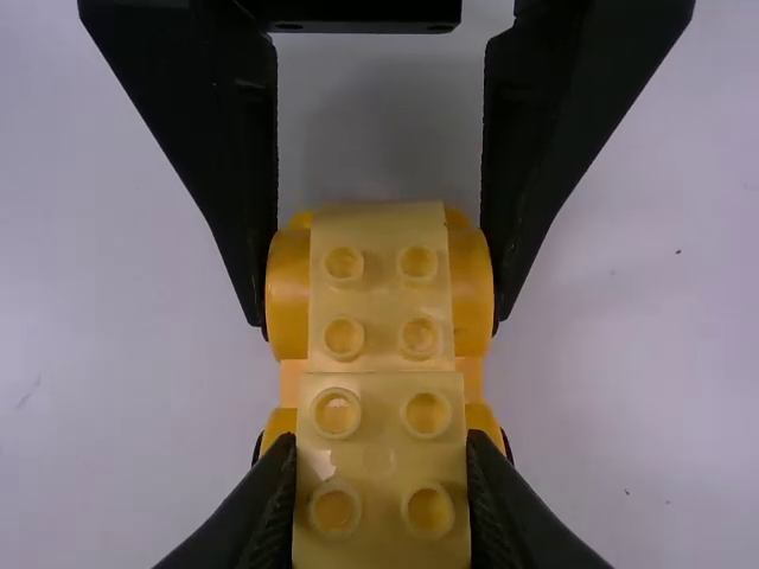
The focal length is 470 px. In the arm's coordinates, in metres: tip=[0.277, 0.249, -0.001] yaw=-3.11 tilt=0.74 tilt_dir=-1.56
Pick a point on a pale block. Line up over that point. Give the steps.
Pale block: at (380, 433)
Going straight down, the gripper lands at: (384, 460)
Error right in the picture ≈ -0.001 m
Error up in the picture ≈ 0.006 m
Picture right, in the arm's axes = (cos(yaw), sin(yaw)) = (cos(-3.11), sin(-3.11)) = (-1.000, -0.032)
Picture up, in the arm's axes = (-sin(yaw), cos(yaw)) = (0.032, -1.000)
Move = error right · picture right + error up · picture up = -0.001 · (-1.000, -0.032) + 0.006 · (0.032, -1.000) = (0.001, -0.006) m
New position = tip + move = (0.277, 0.249) + (0.001, -0.006) = (0.278, 0.243) m
Length of the move = √(0.001² + (-0.006)²) = 0.006 m
Lined up to begin with (within 0.02 m)? 0.006 < 0.02, so yes
